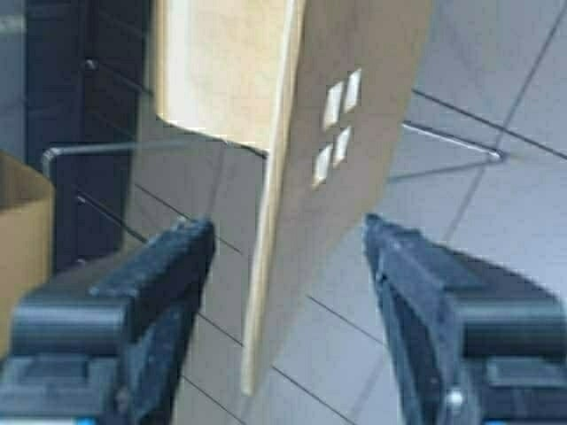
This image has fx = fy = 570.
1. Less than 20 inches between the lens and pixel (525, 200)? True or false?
False
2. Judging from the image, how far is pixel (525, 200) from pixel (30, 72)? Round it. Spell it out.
Forty-five inches
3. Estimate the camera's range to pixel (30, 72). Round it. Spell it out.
Fifty-three inches
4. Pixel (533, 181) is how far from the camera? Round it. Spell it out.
Forty-one inches
